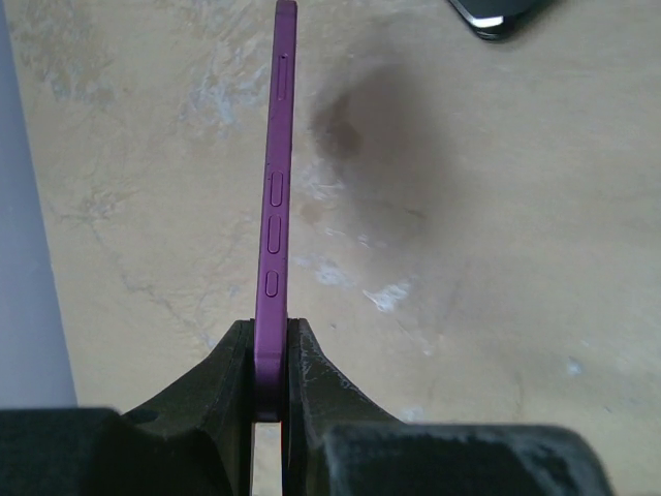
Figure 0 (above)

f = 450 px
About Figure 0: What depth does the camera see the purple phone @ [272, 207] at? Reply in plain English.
126 millimetres or so.
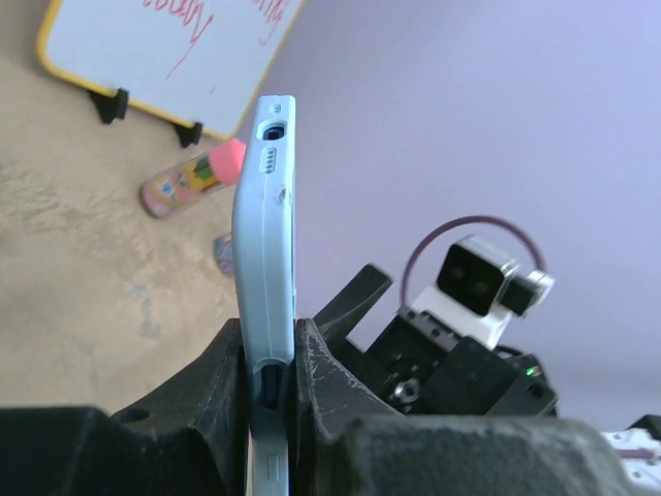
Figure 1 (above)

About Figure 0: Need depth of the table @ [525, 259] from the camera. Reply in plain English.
The depth is 199 millimetres.
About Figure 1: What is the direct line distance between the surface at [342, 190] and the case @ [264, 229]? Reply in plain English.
It comes to 652 millimetres.
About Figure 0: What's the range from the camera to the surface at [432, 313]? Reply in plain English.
It's about 224 millimetres away.
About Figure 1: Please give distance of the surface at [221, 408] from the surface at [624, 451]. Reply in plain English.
My estimate is 483 millimetres.
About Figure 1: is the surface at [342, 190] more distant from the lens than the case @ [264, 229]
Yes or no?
Yes
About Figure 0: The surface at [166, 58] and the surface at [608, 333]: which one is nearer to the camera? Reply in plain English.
Pretty sure it's the surface at [608, 333].
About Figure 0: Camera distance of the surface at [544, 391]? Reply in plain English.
207 millimetres.
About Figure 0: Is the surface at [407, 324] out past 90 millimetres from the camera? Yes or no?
Yes
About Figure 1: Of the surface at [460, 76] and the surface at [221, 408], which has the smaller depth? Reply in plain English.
The surface at [221, 408] is closest.
